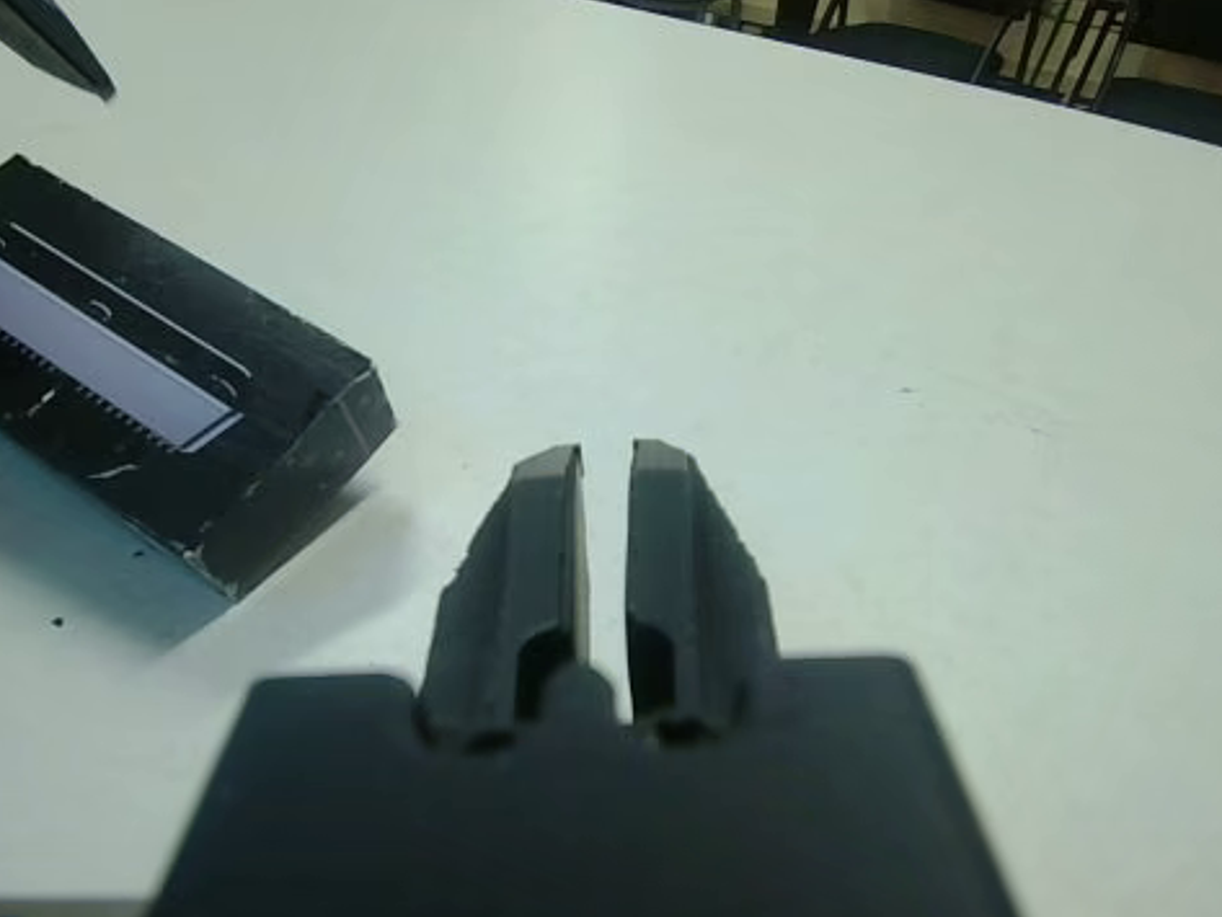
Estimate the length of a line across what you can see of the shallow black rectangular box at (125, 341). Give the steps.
Physical span ≈ 5.2 cm
Edge pixels: (42, 456), (189, 254)
Span in the image = √((189 - 42)² + (456 - 254)²) = 250 px
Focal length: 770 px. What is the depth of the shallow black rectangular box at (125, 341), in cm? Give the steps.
Depth = focal length × physical span / span in the image = 770 × 5.2 / 250 = 16.0 cm
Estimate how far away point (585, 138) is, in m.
0.396
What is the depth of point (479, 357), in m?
0.237
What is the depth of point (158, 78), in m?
0.414
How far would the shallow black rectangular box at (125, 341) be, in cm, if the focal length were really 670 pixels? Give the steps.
Depth = focal length × physical span / span in the image = 670 × 5.2 / 250 = 13.9 cm
